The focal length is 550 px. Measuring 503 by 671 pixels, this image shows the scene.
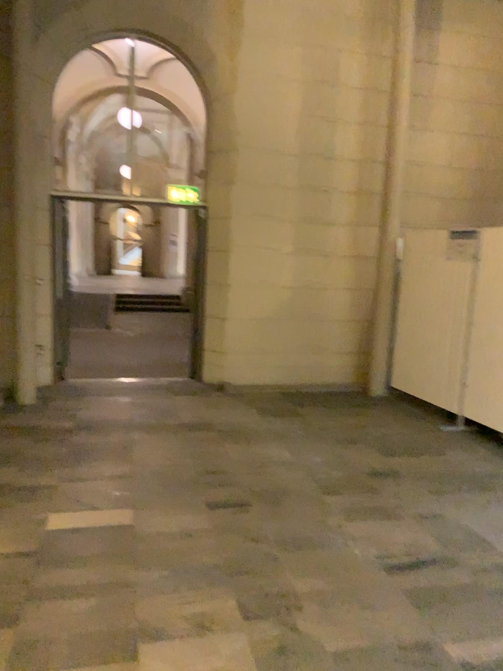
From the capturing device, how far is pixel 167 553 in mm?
2963

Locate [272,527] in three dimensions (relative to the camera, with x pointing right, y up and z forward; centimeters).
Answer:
(13, -119, 331)

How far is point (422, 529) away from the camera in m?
3.36

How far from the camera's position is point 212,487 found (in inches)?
150

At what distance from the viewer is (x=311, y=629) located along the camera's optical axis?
2.41 metres

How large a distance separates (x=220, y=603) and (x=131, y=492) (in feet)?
4.24

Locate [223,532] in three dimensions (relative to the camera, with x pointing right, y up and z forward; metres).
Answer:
(-0.16, -1.18, 3.22)

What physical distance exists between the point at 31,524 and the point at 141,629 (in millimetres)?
1173

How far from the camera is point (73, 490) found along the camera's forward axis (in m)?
3.67

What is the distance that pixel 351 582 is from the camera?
9.14ft

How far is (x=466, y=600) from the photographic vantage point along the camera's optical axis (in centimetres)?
268

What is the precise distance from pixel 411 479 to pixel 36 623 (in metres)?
2.73

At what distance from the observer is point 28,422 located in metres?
4.95

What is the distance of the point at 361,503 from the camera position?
145 inches

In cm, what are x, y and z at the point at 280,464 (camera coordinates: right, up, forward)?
(23, -105, 430)
